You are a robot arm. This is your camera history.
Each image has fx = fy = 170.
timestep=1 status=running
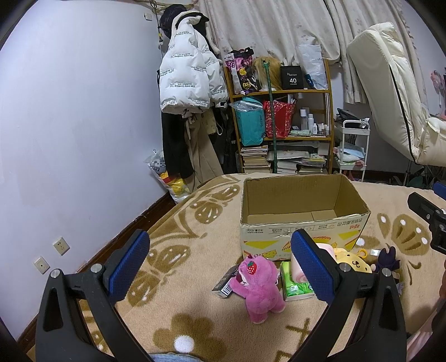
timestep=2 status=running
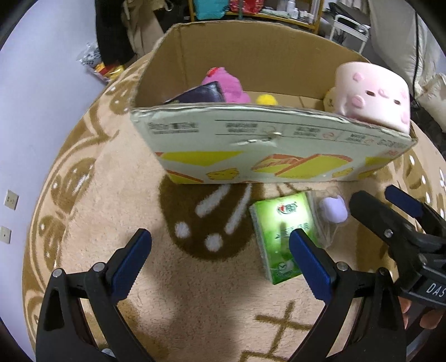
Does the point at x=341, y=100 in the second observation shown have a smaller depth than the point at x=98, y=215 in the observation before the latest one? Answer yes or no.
yes
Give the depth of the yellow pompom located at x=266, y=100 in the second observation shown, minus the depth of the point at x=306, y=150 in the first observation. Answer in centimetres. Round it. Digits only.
-102
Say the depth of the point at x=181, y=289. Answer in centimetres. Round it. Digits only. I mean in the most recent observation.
14
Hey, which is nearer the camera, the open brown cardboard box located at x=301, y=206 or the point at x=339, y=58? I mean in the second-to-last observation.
open brown cardboard box located at x=301, y=206
